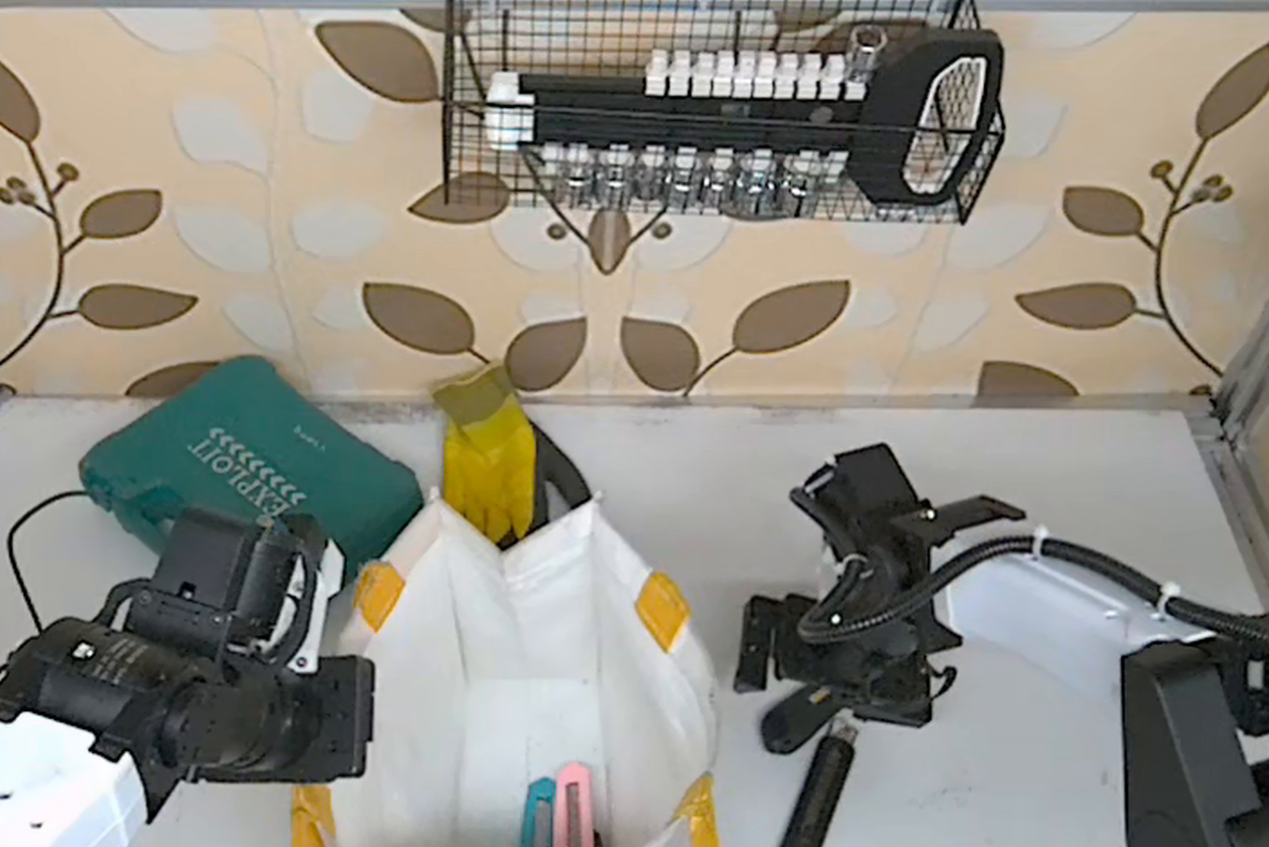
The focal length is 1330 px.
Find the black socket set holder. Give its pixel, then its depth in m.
(766, 127), 0.860 m
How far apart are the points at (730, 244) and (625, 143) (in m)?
0.279
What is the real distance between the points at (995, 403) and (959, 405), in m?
0.041
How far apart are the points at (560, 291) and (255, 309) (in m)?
0.272
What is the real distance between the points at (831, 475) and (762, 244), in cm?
33.5
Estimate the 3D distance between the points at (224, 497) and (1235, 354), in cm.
91.5
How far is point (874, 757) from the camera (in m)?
0.991
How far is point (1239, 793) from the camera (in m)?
0.556
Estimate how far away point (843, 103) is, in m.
0.843
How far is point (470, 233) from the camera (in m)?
1.121
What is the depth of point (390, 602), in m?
0.842
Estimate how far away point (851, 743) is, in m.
0.998
